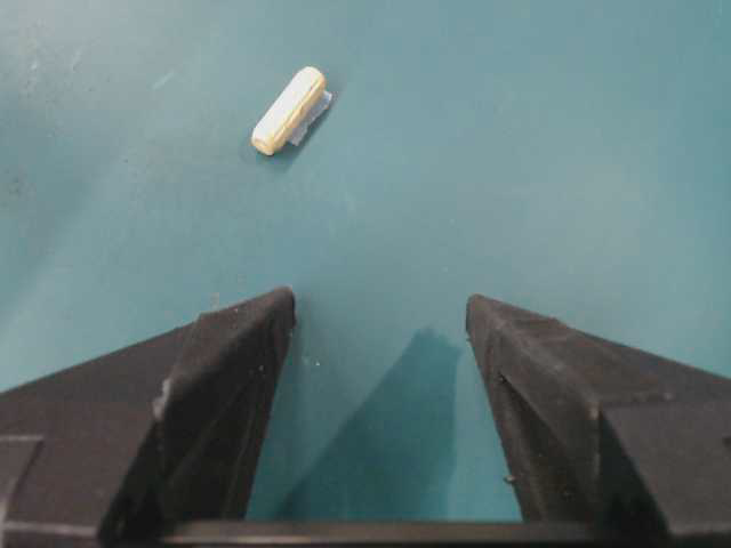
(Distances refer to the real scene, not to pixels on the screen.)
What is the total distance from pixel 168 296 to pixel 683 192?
0.153m

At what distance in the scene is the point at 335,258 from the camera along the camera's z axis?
20.0cm

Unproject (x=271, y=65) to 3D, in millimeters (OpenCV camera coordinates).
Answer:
(-26, -64, 217)

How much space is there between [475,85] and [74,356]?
13.8cm

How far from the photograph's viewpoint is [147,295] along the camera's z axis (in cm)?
18.9

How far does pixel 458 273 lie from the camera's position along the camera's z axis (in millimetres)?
203

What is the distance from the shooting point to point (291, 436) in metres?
0.185

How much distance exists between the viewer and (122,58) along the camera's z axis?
0.694ft

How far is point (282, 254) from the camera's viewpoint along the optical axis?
0.198 metres

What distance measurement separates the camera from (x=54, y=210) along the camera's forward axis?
0.635ft

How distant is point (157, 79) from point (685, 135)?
0.160 meters

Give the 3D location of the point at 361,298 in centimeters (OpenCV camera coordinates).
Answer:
(0.0, 0.4, 19.7)

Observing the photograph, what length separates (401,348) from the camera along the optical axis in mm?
194

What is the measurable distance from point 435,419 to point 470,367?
17mm

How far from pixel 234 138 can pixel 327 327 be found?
6.0 cm

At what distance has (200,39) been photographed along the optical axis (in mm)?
217

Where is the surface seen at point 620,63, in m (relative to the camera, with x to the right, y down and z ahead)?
(0.083, -0.070, 0.235)
